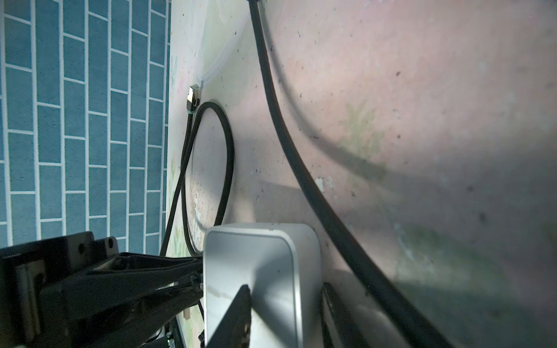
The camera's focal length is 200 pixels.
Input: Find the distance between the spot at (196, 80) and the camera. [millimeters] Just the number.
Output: 302
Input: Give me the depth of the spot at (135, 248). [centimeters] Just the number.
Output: 58.4
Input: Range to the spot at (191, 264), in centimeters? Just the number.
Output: 13.7
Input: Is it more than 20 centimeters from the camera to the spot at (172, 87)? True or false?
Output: True.
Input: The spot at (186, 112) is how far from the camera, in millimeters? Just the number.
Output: 357
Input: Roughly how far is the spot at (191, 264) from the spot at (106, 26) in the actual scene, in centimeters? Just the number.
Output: 66.0
